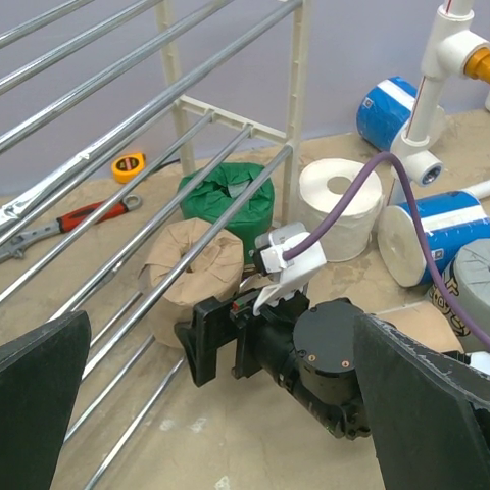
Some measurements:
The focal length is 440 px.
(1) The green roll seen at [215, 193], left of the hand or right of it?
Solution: Left.
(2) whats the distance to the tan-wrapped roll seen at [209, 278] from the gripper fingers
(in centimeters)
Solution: Roughly 31.8 centimeters.
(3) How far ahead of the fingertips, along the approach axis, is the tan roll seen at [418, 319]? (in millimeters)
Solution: Roughly 175 millimeters.
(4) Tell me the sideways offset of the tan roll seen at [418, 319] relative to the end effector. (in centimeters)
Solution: 19.5 centimeters right.
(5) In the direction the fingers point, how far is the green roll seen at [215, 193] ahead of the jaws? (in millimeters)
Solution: Roughly 310 millimeters.
